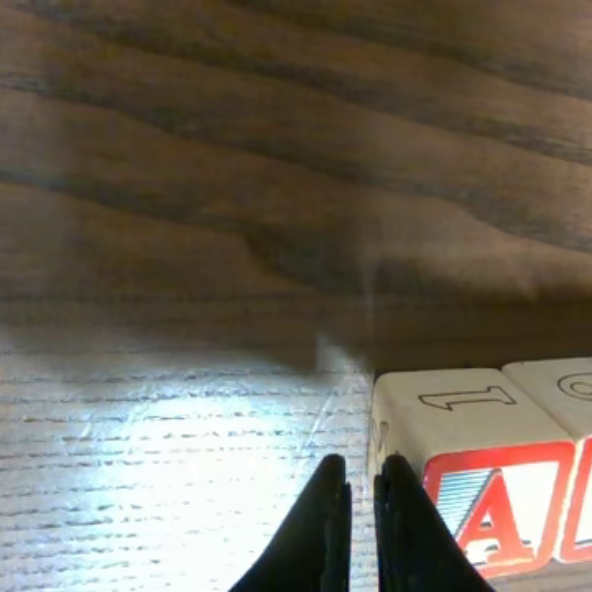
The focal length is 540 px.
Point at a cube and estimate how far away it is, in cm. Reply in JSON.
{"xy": [489, 449], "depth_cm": 9.1}
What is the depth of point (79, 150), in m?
0.087
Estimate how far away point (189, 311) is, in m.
0.100
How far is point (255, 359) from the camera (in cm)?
10.7
